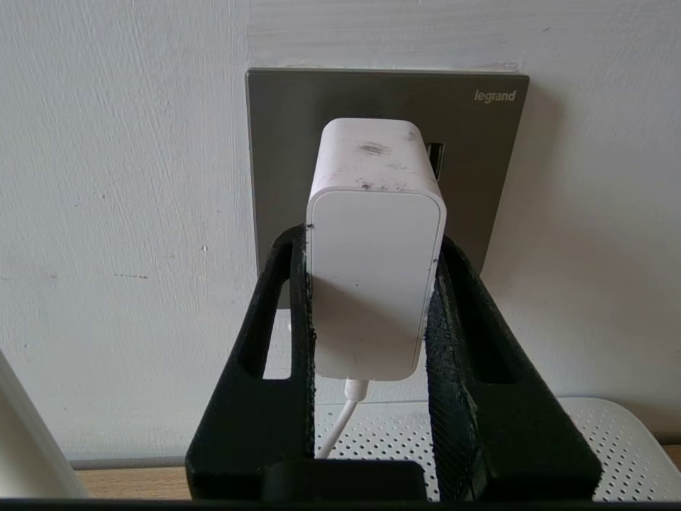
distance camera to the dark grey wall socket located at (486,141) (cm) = 15.6
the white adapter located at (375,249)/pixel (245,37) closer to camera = white adapter located at (375,249)
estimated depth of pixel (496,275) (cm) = 19.8
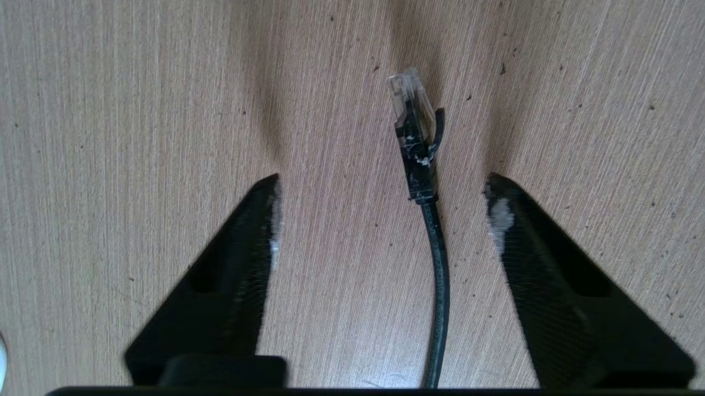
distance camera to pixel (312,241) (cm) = 13.1
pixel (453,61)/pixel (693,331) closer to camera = pixel (453,61)
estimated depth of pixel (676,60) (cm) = 10.5
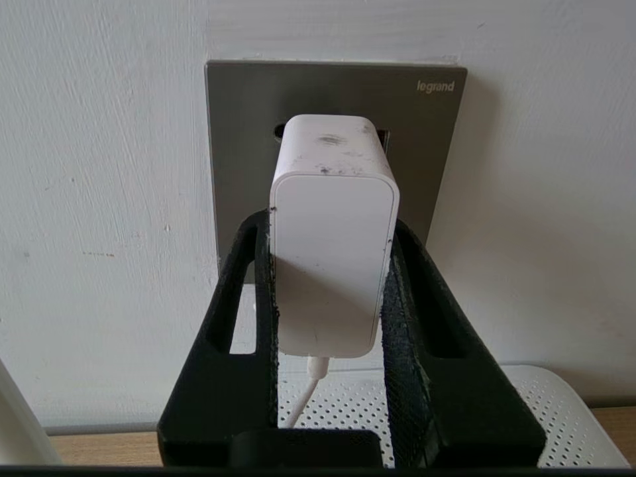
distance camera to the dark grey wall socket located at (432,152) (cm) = 16.5
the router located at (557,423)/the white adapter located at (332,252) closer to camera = white adapter
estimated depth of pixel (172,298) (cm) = 19.7
